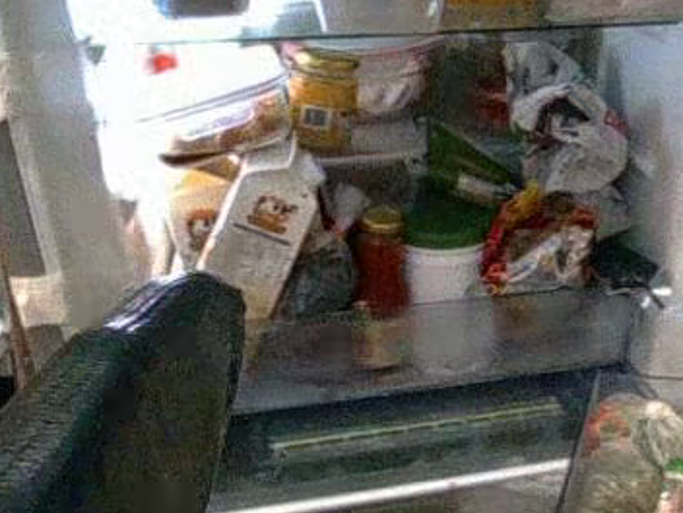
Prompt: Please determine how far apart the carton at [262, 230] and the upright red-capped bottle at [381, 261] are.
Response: 4.3 inches.

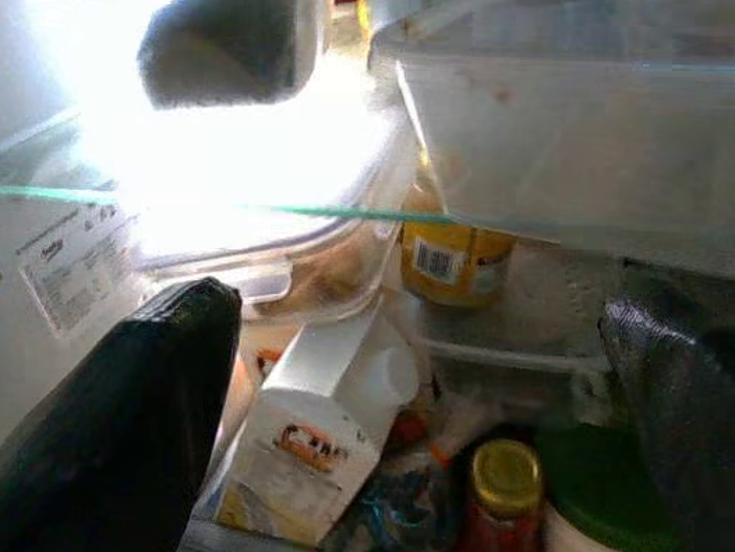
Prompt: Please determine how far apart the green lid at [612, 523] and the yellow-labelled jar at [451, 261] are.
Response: 5.9 inches.

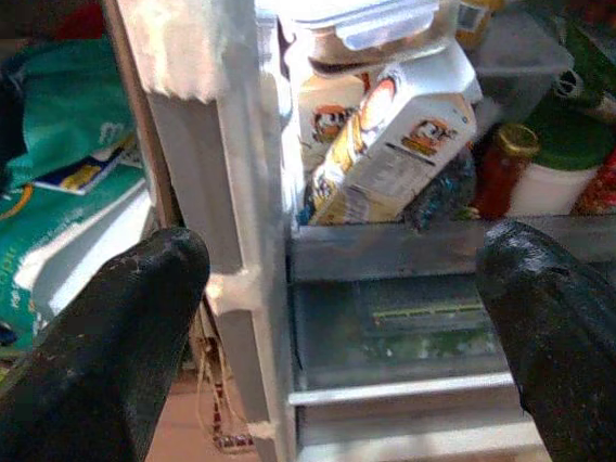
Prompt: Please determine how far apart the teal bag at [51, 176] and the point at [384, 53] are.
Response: 14.1 inches.

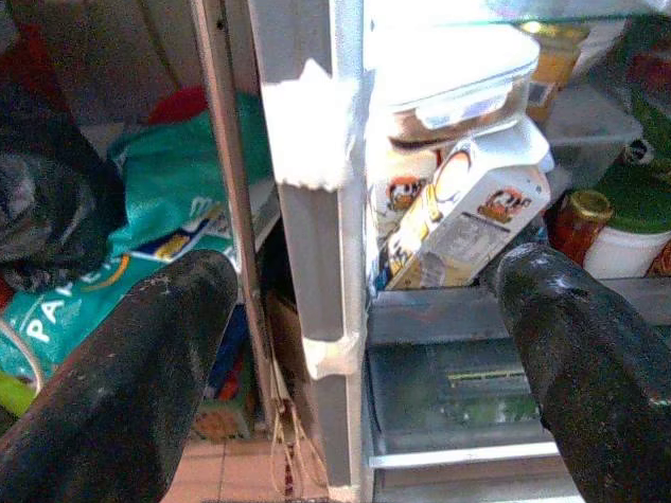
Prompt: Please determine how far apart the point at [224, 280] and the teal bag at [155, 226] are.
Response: 16.4 inches.

